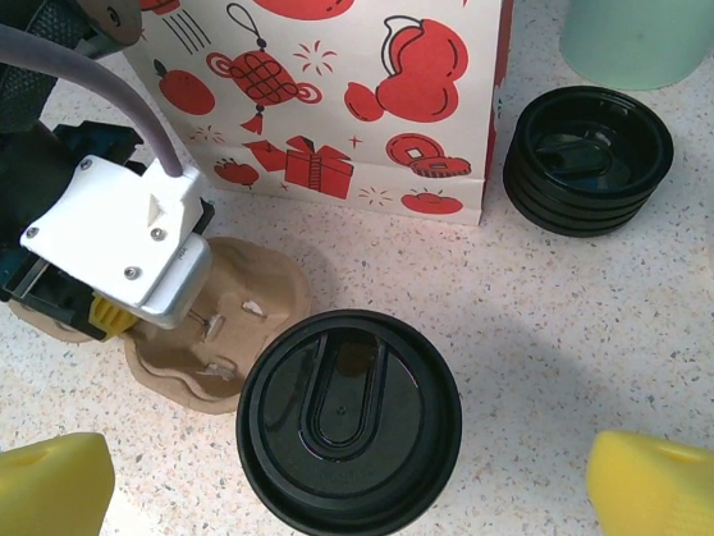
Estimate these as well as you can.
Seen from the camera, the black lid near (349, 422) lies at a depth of 185 mm.
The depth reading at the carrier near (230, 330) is 338 mm.
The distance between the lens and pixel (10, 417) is 332 mm.
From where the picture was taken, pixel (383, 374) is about 190 mm away.
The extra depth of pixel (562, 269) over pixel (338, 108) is 51 mm.
